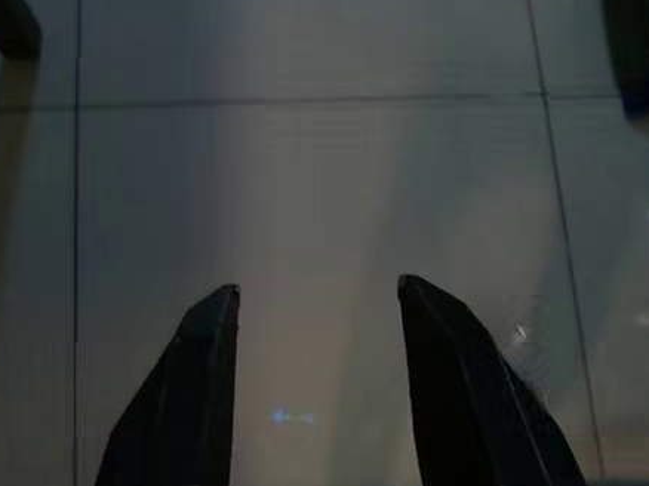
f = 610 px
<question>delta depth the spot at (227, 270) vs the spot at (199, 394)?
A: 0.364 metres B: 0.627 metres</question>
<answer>B</answer>
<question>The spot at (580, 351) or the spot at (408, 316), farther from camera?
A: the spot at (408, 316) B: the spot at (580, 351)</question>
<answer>B</answer>
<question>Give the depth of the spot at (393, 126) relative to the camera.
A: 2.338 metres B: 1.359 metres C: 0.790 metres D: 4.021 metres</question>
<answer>C</answer>
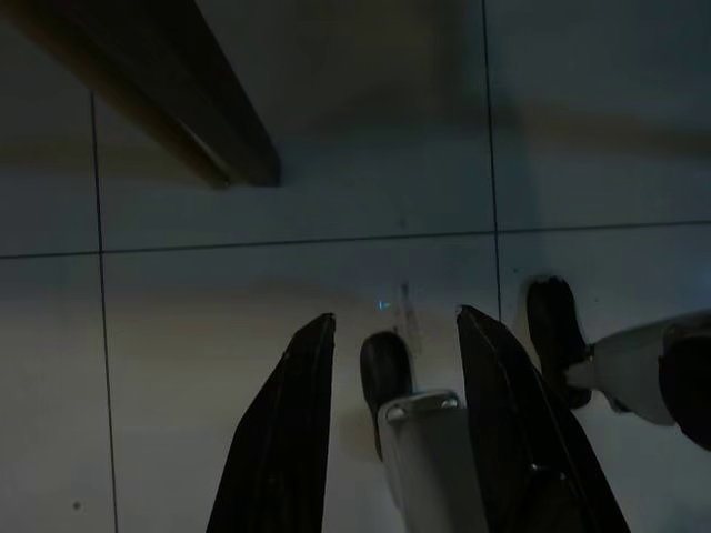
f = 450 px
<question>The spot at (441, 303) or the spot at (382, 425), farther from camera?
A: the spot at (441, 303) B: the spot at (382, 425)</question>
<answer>A</answer>
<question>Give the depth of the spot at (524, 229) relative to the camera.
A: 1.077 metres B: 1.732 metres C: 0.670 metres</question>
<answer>C</answer>
